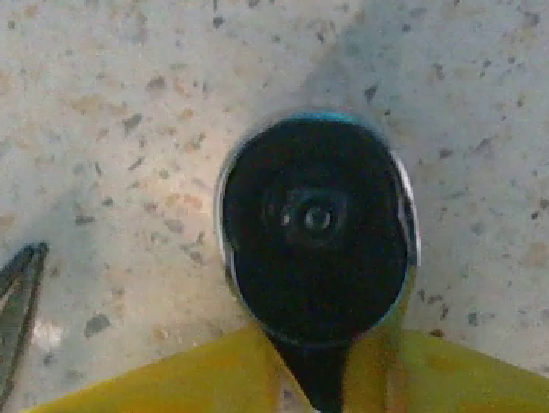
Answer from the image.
**Question:** How far does the point at x=298, y=343 lie from the point of view of this shot? Roughly is fine.
**Answer:** around 0.08 m

**Question:** What's the camera depth reading for the point at x=295, y=279? Roughly is fine.
**Answer:** around 0.08 m

**Question:** How far from the camera would you say the point at x=179, y=143 is? Roughly is fine.
**Answer:** around 0.09 m

**Question:** The point at x=513, y=247 — depth? Roughly is fine.
**Answer:** around 0.09 m

**Question:** Which is closer to the camera if you compare the point at x=523, y=315 and the point at x=404, y=390?
**Answer:** the point at x=404, y=390

